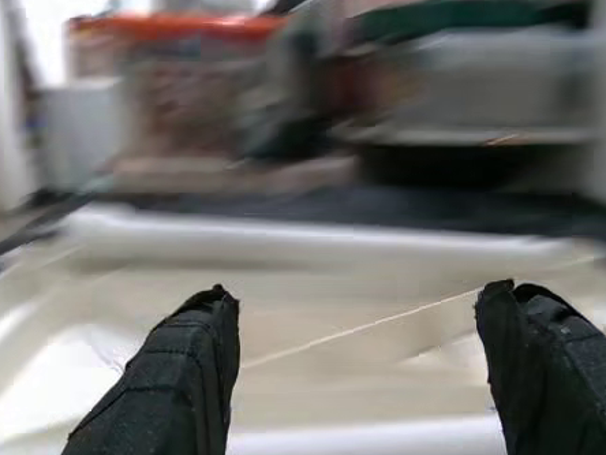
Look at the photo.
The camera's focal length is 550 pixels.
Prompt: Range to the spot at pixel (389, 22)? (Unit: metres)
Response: 0.888 metres

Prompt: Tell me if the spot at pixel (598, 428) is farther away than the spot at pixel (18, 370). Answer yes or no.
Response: no

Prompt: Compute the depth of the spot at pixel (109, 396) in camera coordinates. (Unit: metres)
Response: 0.071 metres

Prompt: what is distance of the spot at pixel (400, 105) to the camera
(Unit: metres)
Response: 0.944 metres

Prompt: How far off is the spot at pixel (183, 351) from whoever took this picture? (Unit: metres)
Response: 0.078 metres

